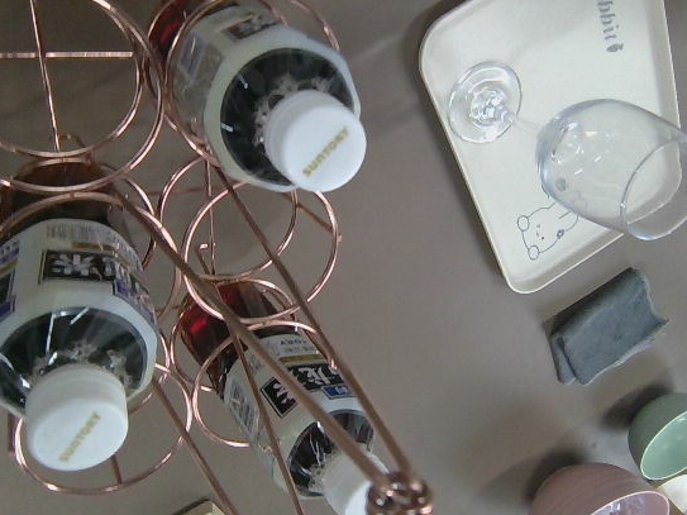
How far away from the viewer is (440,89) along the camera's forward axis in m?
0.456

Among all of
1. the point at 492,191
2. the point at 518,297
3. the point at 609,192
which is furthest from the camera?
the point at 518,297

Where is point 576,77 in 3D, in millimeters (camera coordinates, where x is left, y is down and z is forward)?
(-200, -154, 499)

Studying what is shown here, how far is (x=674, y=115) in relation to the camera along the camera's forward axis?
0.554 meters

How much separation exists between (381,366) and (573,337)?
21.9 cm

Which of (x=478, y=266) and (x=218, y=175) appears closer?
(x=218, y=175)

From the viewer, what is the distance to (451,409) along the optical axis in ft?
2.093

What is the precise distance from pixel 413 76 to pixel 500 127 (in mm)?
94

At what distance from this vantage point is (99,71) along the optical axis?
1.230 ft

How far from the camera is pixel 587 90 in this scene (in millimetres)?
509

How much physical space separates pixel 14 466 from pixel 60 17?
357 mm

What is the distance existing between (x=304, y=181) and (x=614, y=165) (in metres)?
0.197

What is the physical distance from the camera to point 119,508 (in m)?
0.546

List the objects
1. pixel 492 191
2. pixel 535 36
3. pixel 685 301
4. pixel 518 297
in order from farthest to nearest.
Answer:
pixel 685 301 > pixel 518 297 > pixel 492 191 > pixel 535 36

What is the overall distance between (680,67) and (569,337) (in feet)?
0.939

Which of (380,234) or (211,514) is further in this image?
(211,514)

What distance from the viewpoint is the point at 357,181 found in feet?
1.555

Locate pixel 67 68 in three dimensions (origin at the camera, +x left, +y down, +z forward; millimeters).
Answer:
(173, -118, 368)

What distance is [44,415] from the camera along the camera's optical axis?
20.9 centimetres

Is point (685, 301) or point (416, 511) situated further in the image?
point (685, 301)

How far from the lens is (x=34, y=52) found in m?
0.359

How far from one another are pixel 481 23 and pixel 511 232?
19.5 centimetres

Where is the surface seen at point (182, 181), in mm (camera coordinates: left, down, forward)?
(116, -55, 426)
